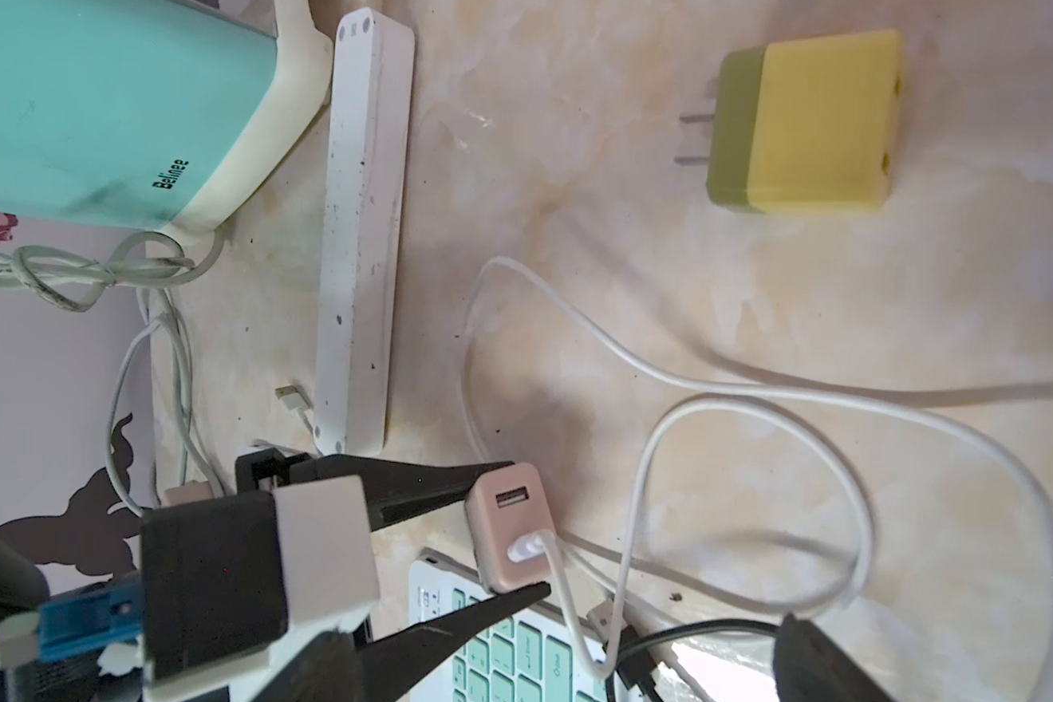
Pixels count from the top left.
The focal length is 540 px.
Input: What width must the gripper clear to close on the yellow charger? (Unit: inches)
Output: roughly 1.9 in
Input: What distance separates the yellow charger from the camera? (Unit: inches)
Output: roughly 5.8 in
